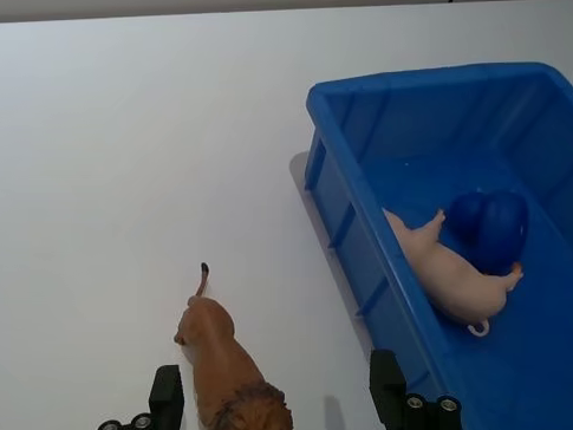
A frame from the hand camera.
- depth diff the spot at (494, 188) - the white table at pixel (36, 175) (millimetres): 55
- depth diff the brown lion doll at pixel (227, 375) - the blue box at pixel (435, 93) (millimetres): -107
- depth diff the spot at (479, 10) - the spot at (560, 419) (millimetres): 232
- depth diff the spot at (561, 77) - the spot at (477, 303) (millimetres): 62
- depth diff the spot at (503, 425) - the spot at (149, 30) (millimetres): -132
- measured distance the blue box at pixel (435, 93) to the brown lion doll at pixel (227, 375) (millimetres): 207
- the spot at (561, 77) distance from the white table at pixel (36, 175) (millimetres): 337
